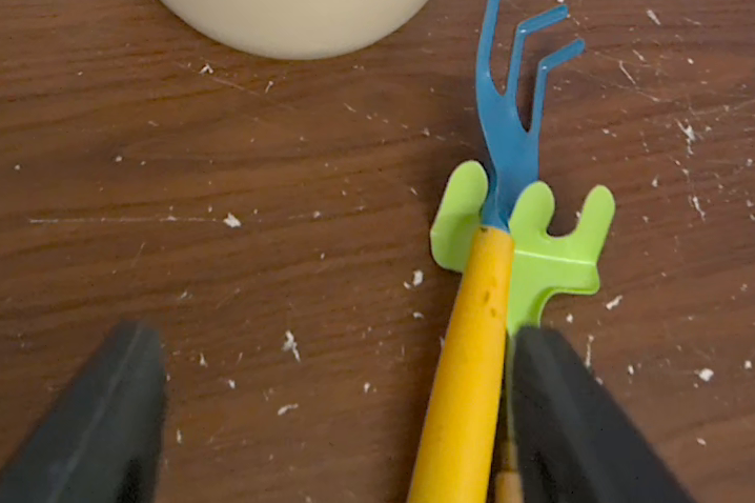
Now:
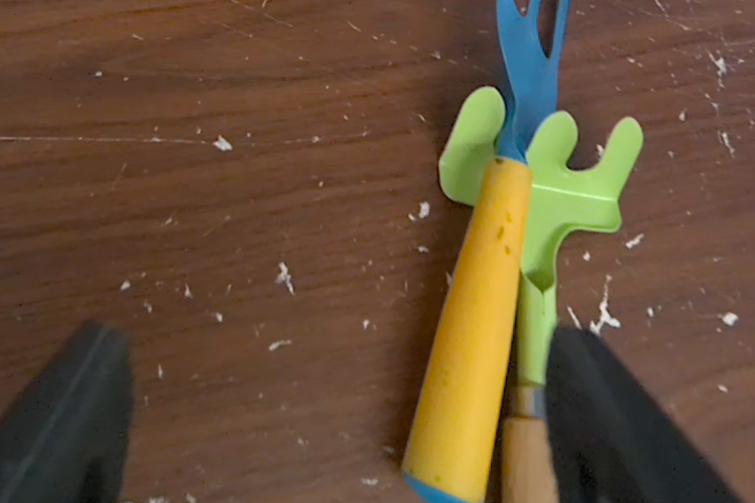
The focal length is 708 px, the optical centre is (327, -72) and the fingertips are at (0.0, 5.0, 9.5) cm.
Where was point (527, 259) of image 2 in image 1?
[512, 320]
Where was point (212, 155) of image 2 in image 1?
[223, 231]
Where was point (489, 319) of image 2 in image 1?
[479, 377]
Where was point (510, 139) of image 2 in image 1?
[493, 209]
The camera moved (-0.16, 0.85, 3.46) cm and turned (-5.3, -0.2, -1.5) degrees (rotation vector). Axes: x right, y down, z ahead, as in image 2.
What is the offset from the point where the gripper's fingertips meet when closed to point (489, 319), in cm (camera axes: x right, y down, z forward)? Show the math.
In image 1: (479, 377)
Lens distortion: small
With the camera's turn undone = (479, 377) rotated by (5.3, 0.2, 1.5) degrees = (463, 294)
Shift in x = 463 - 489 = -26 px
Pixels from centre = 463 - 327 = 136 px
Depth = (focal length * move right - pixels from centre * move ahead) / shift = (708 * (-0.16) - 136 * 3.46) / (-26) = (-113.28 - 470.56) / (-26) = -583.84 / (-26) = 22.5 cm
Right of the camera ≈ 5.2 cm
Down from the camera ≈ 11.5 cm
Offset = (right, down, depth) - fingertips = (5.2, 11.5, 22.5) - (0.0, 5.0, 9.5) = (5.2, 6.5, 13.0) cm
Would closing now pinch that exact spot? no
